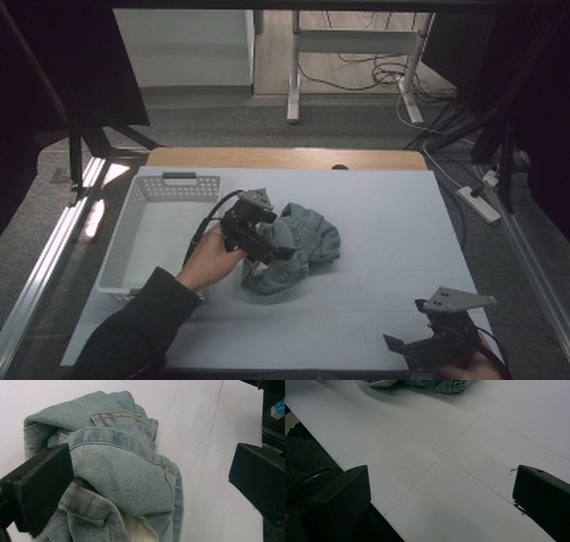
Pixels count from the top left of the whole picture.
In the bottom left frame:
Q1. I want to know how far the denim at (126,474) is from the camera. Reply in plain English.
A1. Roughly 11 centimetres.

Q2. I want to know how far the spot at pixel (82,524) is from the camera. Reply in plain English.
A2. Roughly 11 centimetres.

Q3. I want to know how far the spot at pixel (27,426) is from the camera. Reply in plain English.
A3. Roughly 14 centimetres.

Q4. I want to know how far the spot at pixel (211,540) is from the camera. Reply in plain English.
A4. Roughly 21 centimetres.

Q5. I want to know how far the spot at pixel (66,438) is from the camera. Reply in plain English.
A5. Roughly 12 centimetres.

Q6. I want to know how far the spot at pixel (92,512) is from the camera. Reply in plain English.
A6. Roughly 10 centimetres.

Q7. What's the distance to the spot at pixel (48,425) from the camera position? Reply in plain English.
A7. It's about 15 centimetres away.

